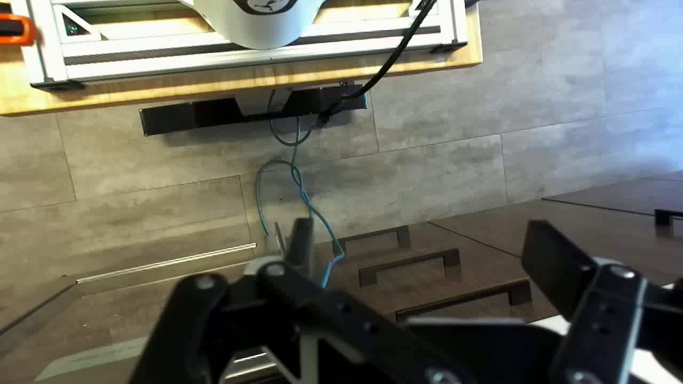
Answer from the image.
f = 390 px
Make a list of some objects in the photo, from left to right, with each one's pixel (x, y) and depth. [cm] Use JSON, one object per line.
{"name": "orange black clamp", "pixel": [15, 30], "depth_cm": 38.5}
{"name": "aluminum frame", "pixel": [57, 57], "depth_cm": 40.7}
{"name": "black metal bracket", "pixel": [67, 85], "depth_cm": 42.7}
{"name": "brown drawer cabinet", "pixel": [127, 311], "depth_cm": 91.9}
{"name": "black metal bracket", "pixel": [167, 119], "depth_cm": 105.9}
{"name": "blue cable", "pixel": [295, 174], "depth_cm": 122.0}
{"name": "black metal bracket", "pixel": [367, 276], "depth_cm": 79.8}
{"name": "brown drawer cabinet", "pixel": [423, 269], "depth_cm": 81.4}
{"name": "black metal bracket", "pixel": [442, 48], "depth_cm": 53.8}
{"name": "brown drawer cabinet", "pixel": [634, 240], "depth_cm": 80.4}
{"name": "brown drawer cabinet", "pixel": [644, 196], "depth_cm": 117.8}
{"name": "black metal bracket", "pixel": [663, 217], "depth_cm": 90.3}

